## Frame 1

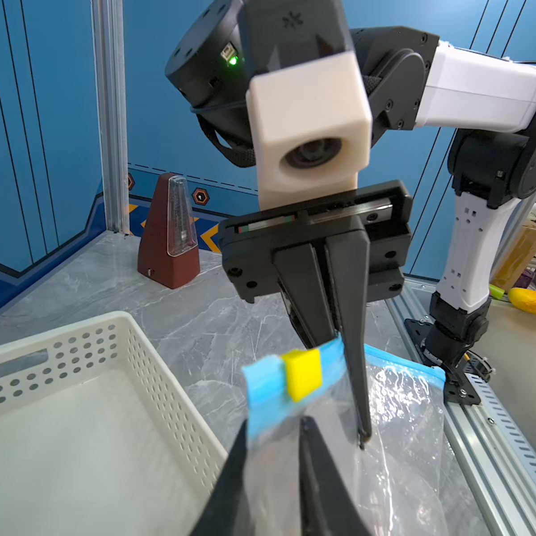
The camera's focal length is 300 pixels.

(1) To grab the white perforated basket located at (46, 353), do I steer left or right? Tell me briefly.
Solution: left
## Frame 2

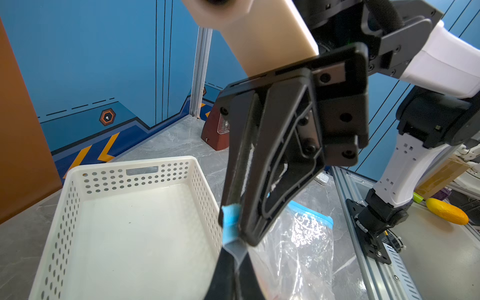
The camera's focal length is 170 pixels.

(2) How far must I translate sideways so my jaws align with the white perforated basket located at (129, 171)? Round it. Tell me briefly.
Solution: Just about 25 cm left.
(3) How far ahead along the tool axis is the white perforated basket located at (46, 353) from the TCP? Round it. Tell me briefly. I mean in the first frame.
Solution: About 21 cm.
